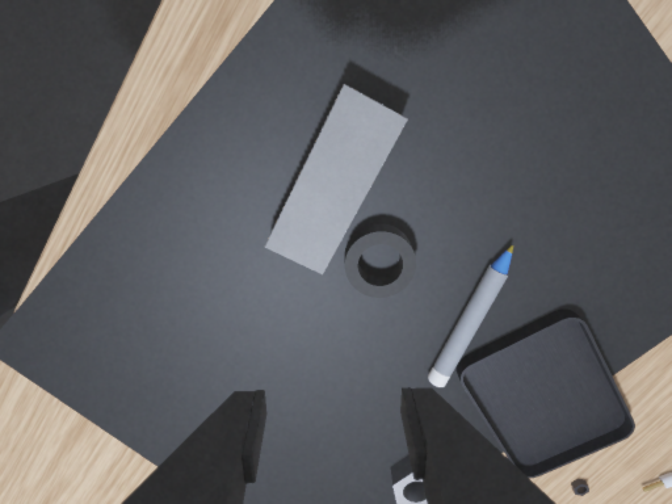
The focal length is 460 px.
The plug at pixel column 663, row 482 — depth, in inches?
16.2

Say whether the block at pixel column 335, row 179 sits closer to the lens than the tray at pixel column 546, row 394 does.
Yes

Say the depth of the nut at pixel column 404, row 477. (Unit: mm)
393

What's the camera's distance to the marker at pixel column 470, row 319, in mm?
345

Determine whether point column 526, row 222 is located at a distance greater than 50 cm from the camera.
No

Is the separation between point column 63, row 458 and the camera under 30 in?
Yes

